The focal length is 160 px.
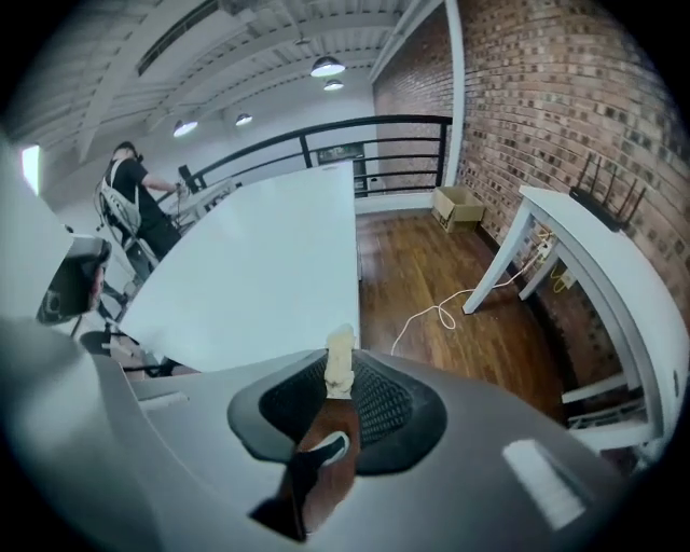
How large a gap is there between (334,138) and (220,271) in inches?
242.38

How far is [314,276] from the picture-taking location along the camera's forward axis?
0.196 metres

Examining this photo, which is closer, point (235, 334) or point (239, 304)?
point (235, 334)

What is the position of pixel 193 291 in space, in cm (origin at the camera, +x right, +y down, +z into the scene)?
(-25.8, 3.6, 21.8)

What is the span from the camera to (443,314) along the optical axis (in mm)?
831

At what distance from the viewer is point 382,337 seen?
817mm

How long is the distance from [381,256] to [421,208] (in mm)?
922

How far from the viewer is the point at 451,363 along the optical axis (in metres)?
0.646

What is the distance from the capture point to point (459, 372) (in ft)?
1.994

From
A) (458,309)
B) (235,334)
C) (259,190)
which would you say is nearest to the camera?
(235,334)

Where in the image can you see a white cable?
(438,306)

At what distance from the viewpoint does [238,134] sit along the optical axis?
3836mm

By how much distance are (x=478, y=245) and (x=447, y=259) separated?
374 millimetres

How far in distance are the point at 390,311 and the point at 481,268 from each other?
77.4 centimetres

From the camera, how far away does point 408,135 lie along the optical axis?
2.252 metres

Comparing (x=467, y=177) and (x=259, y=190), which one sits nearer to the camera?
(x=259, y=190)

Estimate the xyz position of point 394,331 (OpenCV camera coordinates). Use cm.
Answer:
(27.2, 33.0, 82.9)

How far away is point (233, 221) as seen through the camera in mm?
392
